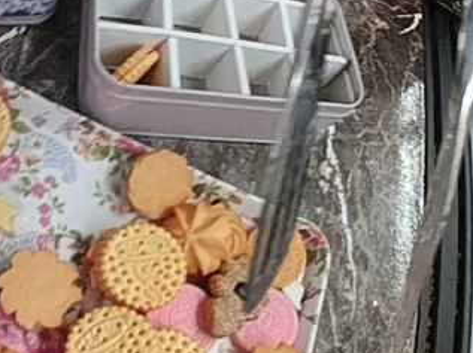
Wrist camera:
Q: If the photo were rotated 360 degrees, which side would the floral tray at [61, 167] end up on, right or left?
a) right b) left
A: b) left
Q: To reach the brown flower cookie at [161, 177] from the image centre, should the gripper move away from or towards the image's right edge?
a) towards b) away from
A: b) away from
